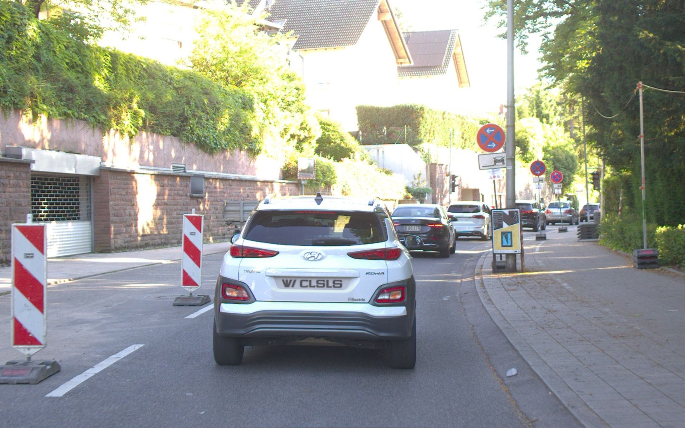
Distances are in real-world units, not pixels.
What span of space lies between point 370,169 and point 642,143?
37.5m

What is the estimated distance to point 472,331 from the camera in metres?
14.8

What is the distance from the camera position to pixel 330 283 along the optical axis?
1008 cm

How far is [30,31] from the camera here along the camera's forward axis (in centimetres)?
2969

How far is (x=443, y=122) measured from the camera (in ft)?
258

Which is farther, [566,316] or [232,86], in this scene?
[232,86]

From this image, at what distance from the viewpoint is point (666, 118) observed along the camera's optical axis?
89.2 feet

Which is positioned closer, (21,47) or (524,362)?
(524,362)

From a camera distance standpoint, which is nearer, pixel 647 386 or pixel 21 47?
pixel 647 386

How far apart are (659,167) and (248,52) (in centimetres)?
2639

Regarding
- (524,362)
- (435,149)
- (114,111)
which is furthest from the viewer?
(435,149)

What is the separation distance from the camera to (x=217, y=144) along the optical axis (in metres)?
44.3

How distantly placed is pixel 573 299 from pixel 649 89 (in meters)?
9.68

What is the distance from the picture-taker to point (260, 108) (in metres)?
50.9

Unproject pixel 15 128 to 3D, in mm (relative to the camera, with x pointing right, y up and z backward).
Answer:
(-7404, 1841, -27892)

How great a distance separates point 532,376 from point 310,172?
43.6m

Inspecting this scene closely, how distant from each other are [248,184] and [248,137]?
8.11 ft

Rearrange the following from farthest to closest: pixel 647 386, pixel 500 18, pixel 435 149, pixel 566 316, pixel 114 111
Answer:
pixel 435 149 → pixel 500 18 → pixel 114 111 → pixel 566 316 → pixel 647 386

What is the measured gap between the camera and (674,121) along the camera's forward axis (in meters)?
25.2

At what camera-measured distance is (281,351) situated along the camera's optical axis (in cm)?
1054

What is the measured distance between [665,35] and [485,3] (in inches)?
823

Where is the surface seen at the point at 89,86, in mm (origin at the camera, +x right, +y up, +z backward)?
(-6667, 3254, -32495)

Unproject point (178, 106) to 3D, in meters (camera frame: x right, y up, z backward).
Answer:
(-5.31, 3.38, -40.14)
